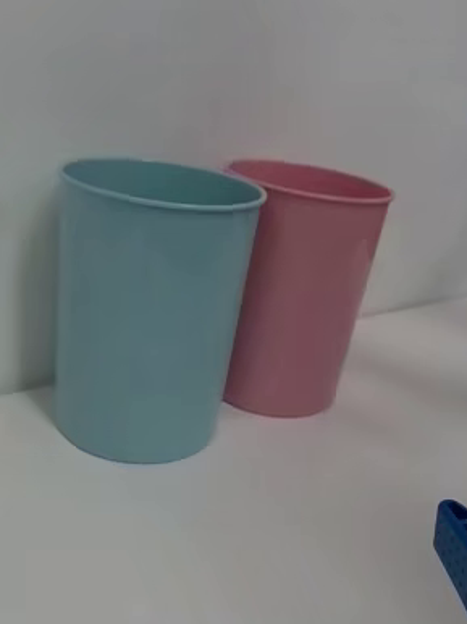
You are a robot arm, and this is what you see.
larger camera distance the light blue bin at (151, 312) or the pink bin at (302, 295) = pink bin
the point at (320, 547)/the point at (0, 333) farther from lens = point at (0, 333)
nearer item, the point at (412, 65) vs the point at (217, 448) = point at (217, 448)
distance from the point at (396, 371) to the point at (320, 547) (mm) = 340
